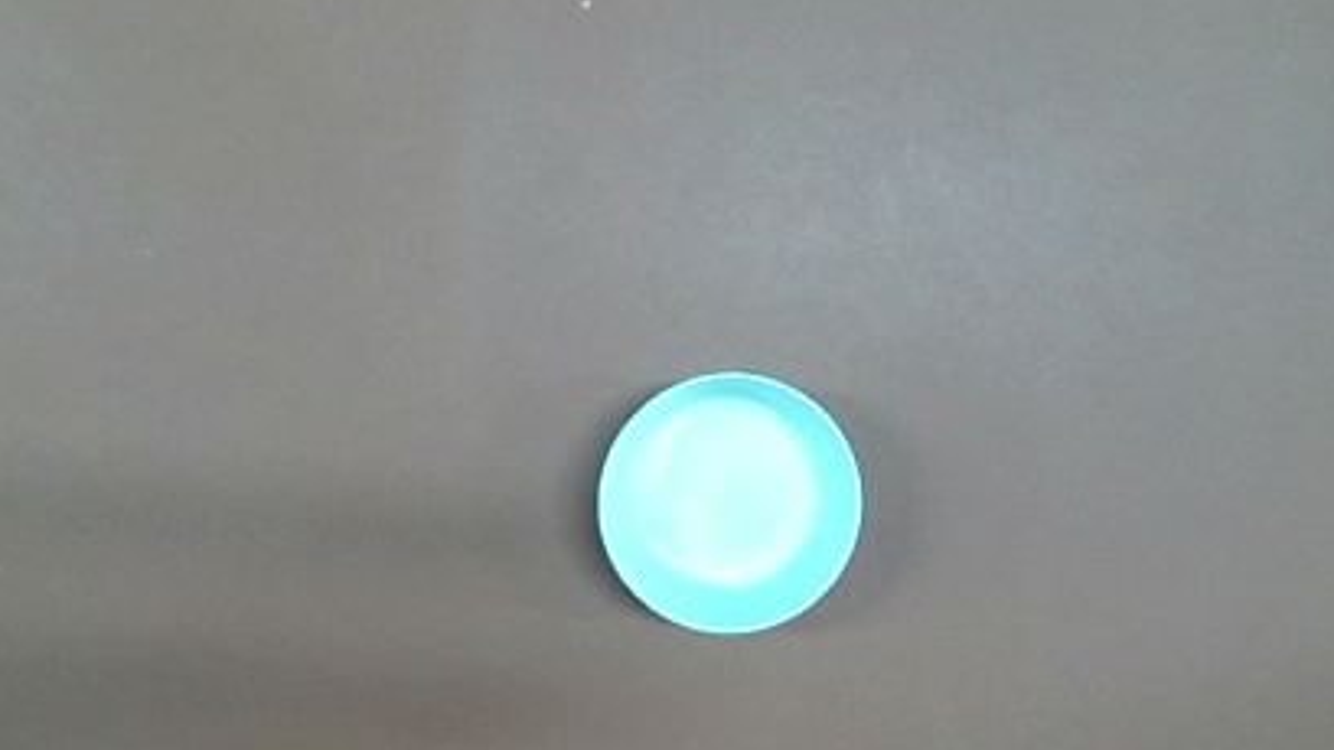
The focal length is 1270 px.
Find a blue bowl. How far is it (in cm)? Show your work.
Location: (732, 503)
Edges: (598, 503), (859, 503)
Size in the image = 859 − 598 = 261 px
True size ≈ 12.1 cm
Distance = focal length × true size ÷ size in the image = 1270 × 12.1 ÷ 261 = 58.9 cm
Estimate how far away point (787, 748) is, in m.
0.640
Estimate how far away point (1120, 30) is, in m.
0.572
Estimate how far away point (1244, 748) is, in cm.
63.2
